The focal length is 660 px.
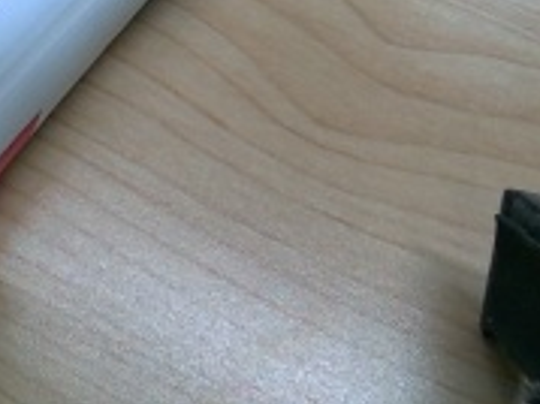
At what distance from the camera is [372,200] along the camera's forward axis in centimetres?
11.8

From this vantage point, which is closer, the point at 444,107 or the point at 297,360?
the point at 297,360

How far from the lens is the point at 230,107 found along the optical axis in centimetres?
12.4

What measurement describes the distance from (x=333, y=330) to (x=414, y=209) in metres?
0.027

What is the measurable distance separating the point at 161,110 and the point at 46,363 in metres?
0.050

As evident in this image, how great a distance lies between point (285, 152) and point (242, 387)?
0.043 meters

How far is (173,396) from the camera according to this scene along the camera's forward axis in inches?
3.87

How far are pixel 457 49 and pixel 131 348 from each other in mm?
87

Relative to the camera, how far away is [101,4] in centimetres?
11.2

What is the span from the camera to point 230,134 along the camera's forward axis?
0.121 m

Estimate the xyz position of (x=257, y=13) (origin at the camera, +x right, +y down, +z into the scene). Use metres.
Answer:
(-0.003, -0.039, 0.135)

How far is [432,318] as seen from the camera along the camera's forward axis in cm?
11.0

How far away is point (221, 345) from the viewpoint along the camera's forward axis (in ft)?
0.337

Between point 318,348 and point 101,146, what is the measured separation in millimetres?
51

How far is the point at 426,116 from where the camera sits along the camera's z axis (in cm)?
12.8

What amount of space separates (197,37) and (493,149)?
59 mm

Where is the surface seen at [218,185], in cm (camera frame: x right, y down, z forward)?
(-0.9, -0.3, 11.6)

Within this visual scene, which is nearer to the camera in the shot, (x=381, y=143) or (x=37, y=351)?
(x=37, y=351)

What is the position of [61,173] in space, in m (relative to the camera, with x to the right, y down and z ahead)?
(-0.037, -0.005, 0.113)

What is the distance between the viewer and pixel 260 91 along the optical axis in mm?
126
